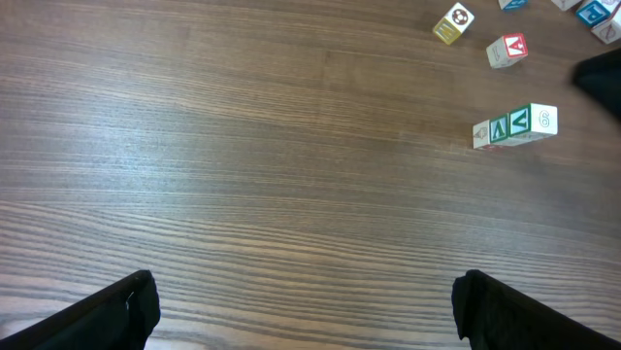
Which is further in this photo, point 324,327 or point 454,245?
point 454,245

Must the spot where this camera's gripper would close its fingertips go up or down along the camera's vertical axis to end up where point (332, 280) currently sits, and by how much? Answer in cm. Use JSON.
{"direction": "down", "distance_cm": 8.4}

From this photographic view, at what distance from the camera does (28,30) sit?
345mm

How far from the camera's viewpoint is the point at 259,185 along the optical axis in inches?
14.08

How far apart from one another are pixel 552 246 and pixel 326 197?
299 millimetres

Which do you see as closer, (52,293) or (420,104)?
(52,293)

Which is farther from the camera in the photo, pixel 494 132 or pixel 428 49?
pixel 428 49

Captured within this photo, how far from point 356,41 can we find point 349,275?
0.937ft

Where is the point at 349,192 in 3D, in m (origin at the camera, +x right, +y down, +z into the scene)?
(0.045, 0.020, 0.371)

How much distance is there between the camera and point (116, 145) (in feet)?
1.122

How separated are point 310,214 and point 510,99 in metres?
0.308

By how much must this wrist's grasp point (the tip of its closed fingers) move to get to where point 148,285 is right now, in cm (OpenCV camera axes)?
(-4.7, -0.2, -0.3)

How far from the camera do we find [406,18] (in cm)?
41.0

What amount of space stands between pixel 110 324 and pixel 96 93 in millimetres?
355

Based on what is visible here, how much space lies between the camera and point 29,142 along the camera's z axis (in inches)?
13.00

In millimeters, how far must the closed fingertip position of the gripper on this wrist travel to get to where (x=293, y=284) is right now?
269

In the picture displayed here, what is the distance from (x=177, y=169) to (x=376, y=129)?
0.237 metres

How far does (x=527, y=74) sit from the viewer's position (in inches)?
16.71

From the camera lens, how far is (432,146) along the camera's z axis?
392 millimetres

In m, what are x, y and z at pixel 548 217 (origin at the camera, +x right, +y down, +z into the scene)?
(0.306, 0.053, 0.402)

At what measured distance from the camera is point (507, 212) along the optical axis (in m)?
0.395

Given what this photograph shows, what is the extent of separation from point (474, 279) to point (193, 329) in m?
0.321

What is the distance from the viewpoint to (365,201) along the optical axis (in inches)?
14.65

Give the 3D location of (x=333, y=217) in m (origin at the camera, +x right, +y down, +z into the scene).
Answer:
(0.025, 0.048, 0.365)

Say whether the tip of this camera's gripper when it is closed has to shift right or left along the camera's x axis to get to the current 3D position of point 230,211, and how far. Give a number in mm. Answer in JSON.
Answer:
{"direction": "left", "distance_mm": 89}
